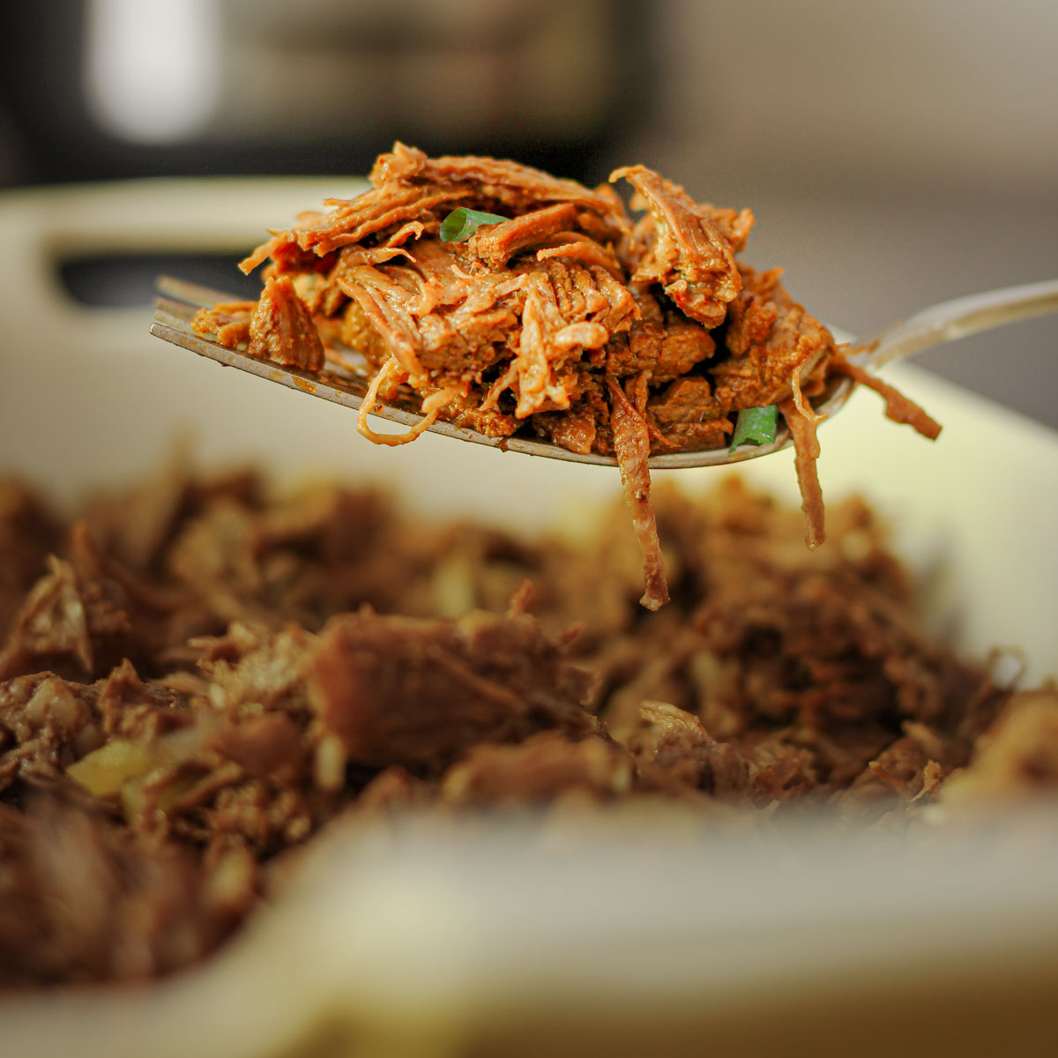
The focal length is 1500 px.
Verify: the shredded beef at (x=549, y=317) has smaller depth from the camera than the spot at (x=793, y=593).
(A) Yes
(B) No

(A) Yes

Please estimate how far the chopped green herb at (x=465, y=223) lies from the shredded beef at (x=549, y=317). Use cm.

2.1 centimetres

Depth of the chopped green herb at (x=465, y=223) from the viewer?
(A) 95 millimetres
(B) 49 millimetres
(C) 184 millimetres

(C) 184 millimetres

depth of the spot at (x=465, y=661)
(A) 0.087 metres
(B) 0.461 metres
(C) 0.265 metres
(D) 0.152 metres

(D) 0.152 metres

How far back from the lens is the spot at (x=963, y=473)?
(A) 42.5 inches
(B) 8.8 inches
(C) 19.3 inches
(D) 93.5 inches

(B) 8.8 inches

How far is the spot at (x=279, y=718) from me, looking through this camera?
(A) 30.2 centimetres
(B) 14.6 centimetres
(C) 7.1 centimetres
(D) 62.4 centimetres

(B) 14.6 centimetres

